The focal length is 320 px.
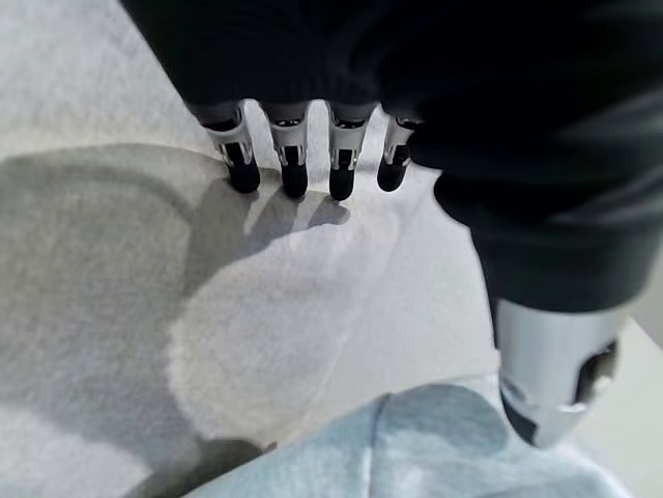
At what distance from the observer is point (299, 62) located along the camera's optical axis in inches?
2.35

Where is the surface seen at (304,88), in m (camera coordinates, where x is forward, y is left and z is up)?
(0.067, 0.007, 0.037)

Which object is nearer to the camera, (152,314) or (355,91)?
(355,91)

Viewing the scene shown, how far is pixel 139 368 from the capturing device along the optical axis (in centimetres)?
10.2

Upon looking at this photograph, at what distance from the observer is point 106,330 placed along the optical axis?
3.80 inches

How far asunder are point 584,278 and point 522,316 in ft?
0.04

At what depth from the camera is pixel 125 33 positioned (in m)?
0.09

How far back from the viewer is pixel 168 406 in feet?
0.35

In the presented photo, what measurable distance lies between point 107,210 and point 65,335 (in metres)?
0.04

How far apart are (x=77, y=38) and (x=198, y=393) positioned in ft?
0.35

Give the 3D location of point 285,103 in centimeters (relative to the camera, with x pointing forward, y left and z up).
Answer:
(7.4, 1.2, 3.8)

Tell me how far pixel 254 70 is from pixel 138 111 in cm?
5.1

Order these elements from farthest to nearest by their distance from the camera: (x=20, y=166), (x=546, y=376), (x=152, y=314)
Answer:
(x=152, y=314), (x=20, y=166), (x=546, y=376)

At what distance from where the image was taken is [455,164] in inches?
2.10

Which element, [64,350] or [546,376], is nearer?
[546,376]

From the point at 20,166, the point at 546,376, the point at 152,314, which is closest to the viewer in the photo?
the point at 546,376

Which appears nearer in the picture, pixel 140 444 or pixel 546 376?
pixel 546 376

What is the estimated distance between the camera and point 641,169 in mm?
40

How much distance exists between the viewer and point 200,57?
61 millimetres

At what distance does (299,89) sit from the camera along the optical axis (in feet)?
0.22

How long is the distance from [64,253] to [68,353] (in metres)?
0.03

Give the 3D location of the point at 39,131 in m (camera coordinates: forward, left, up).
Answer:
(0.081, 0.075, 0.035)

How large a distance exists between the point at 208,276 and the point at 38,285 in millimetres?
43
